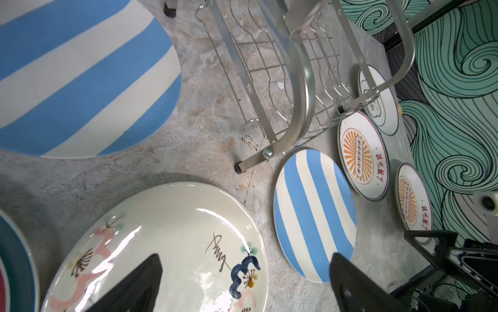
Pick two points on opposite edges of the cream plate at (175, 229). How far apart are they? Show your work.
Physical span ≈ 18.3 cm
Opposite edges: (74, 246), (264, 246)
Span in the image = 264 - 74 = 190 px
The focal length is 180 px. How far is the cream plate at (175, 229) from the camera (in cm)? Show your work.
Distance from the camera = focal length * physical span / span in the image = 180 * 18.3 / 190 = 17.3 cm
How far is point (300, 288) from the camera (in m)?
0.261
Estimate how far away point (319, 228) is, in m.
0.303
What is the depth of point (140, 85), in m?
0.202
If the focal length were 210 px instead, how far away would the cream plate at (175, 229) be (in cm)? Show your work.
Distance from the camera = focal length * physical span / span in the image = 210 * 18.3 / 190 = 20.2 cm
